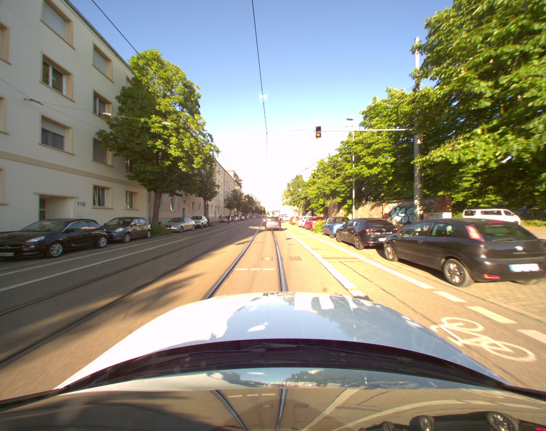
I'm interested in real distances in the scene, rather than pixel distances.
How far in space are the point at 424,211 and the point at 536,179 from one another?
4.14m

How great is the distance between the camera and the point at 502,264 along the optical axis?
4035 mm

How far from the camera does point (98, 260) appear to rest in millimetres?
7206

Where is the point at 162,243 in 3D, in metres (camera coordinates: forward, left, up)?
(11.71, 6.53, -1.64)

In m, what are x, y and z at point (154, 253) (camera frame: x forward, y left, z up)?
(8.25, 4.92, -1.58)

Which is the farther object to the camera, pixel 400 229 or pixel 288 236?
pixel 288 236

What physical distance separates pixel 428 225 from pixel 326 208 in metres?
21.9

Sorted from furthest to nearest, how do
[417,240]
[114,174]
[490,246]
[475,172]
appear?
1. [114,174]
2. [475,172]
3. [417,240]
4. [490,246]

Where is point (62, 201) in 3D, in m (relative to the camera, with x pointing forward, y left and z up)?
(12.11, 12.74, 0.74)

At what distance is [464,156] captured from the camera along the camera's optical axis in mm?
5719

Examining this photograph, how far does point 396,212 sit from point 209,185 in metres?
25.5

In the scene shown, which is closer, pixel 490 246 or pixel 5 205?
pixel 490 246

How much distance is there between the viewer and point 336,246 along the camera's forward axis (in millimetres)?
10130

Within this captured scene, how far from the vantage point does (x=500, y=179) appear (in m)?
9.63

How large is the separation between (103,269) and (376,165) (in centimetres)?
1492

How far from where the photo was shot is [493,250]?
4.11m

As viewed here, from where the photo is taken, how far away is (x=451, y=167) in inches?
342

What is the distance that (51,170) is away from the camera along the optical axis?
436 inches

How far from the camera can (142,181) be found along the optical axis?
15.3 m

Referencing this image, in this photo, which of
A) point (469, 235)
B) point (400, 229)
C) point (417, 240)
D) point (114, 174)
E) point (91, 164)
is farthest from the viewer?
point (114, 174)

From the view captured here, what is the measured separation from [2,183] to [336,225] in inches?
674

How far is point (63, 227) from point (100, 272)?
6.32 m

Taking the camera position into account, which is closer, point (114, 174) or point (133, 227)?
point (133, 227)
